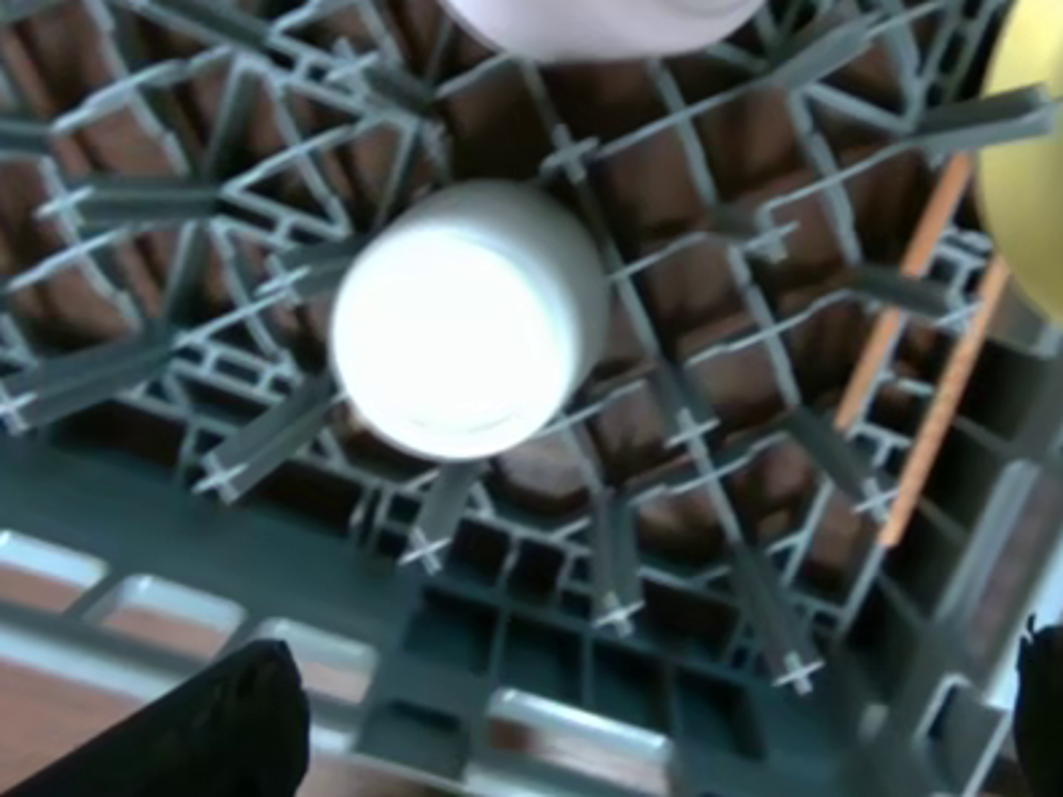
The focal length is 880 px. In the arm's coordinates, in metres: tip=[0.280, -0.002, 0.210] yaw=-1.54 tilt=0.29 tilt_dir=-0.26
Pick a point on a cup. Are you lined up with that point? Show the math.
Cup: at (464, 316)
Spot straight below the gripper: (591, 364)
Error right in the picture: about -0.031 m
Error up in the picture: about 0.028 m
Picture right, in the arm's axes = (cos(yaw), sin(yaw)) = (cos(-1.54), sin(-1.54)) = (0.031, -1.000)
Picture up, in the arm's axes = (-sin(yaw), cos(yaw)) = (1.000, 0.031)
Move = error right * picture right + error up * picture up = -0.031 * (0.031, -1.000) + 0.028 * (1.000, 0.031) = (0.027, 0.032) m
New position = tip + move = (0.280, -0.002) + (0.027, 0.032) = (0.307, 0.030) m
Distance to move = sqrt(0.027^2 + 0.032^2) = 0.042 m
Lined up (within 0.02 m)? 0.042 >= 0.02, so no
